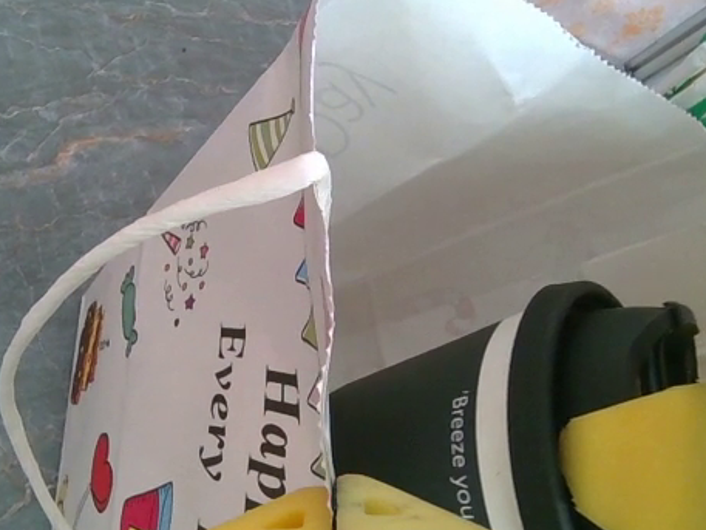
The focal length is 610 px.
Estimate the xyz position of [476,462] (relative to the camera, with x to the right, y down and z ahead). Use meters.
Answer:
(0.025, 0.040, 0.122)

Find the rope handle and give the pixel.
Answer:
[139,231]

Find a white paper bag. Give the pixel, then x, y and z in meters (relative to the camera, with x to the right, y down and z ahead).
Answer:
(501, 176), at (0.050, -0.030, 0.209)

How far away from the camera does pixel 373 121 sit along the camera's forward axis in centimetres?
17.2

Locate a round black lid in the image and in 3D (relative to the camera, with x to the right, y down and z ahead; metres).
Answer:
(569, 377), at (0.044, 0.023, 0.125)

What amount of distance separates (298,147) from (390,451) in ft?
0.249

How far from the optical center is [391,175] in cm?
20.7

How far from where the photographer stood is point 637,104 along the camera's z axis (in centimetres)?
17.2

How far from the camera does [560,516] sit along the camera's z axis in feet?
0.356

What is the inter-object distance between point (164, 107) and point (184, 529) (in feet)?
1.048

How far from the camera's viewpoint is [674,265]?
0.653 ft

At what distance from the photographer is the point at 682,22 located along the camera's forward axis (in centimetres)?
77.5

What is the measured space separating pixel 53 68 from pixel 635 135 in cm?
32.6

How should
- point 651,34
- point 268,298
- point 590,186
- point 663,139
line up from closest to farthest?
point 268,298 → point 663,139 → point 590,186 → point 651,34

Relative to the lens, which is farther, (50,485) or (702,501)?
(50,485)

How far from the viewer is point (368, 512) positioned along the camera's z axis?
3.09 inches

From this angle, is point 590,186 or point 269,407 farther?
point 590,186

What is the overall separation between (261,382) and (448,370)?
0.162 ft

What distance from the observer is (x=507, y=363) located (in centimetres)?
12.7

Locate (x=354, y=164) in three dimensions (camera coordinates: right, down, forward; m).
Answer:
(0.000, -0.032, 0.197)
